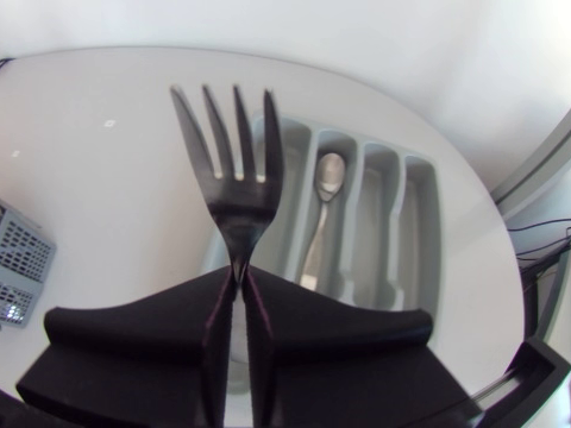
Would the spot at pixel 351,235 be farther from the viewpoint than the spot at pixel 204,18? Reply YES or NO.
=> NO
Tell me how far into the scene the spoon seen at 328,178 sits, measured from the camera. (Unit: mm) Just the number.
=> 363
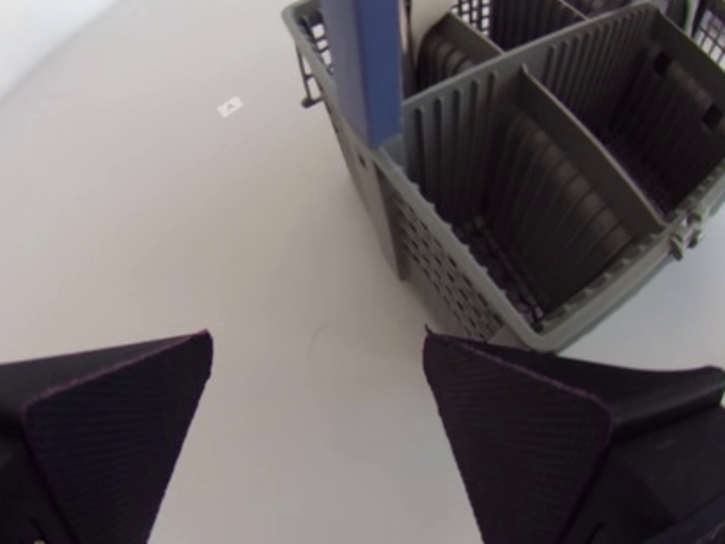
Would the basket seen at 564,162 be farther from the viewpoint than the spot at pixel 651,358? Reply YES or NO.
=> NO
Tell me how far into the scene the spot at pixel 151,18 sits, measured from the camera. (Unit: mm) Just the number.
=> 362
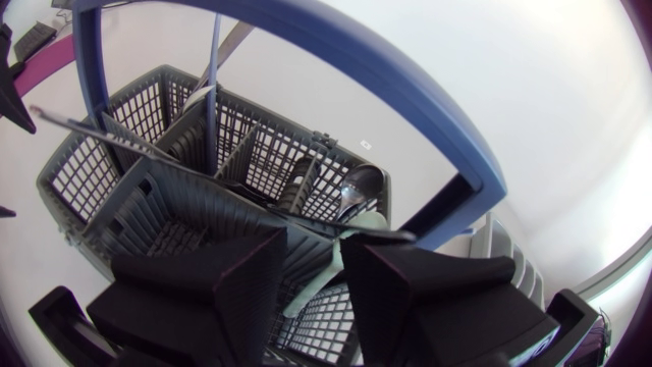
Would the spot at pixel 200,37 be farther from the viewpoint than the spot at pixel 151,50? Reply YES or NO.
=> YES
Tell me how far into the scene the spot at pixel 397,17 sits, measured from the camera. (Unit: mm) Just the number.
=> 452
